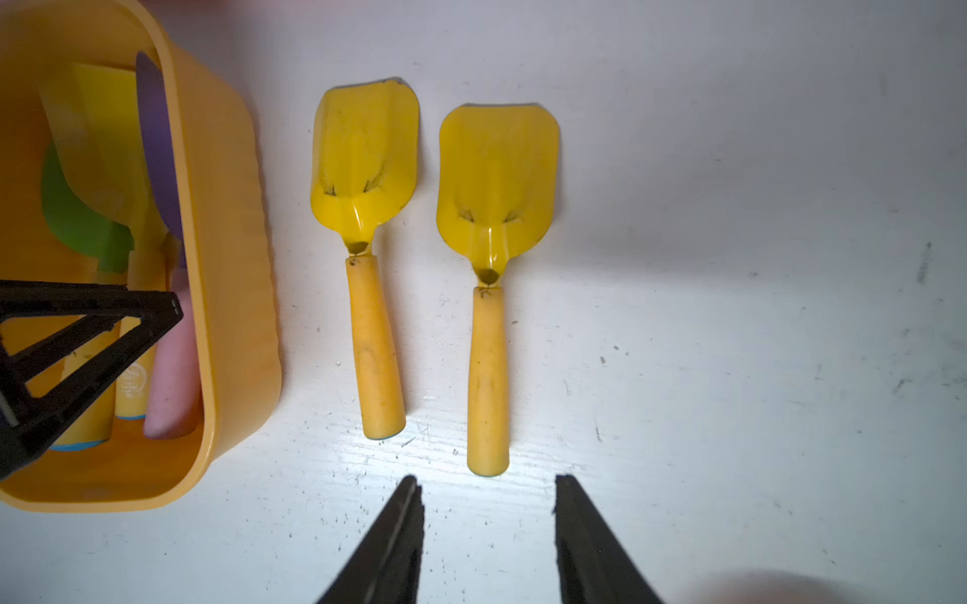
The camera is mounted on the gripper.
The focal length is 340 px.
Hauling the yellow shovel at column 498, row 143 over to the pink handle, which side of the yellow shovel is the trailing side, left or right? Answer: Right.
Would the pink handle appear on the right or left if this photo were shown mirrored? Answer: Right.
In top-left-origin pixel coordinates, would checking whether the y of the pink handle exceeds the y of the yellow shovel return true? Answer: Yes.
